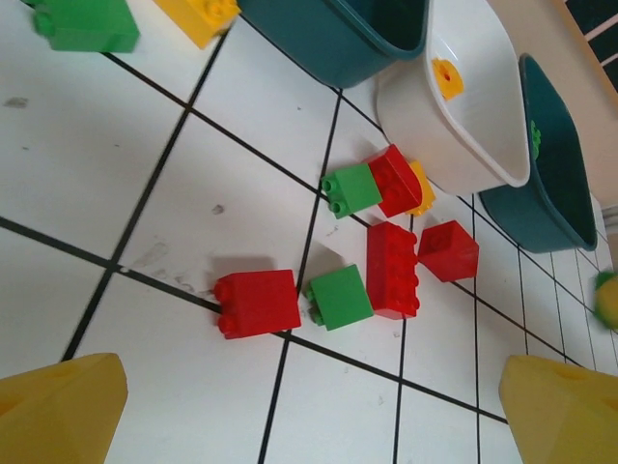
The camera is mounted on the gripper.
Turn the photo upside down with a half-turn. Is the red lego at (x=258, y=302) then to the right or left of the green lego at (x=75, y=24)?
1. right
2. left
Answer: 2. left
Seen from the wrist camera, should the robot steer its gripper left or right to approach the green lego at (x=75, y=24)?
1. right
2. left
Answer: 2. left
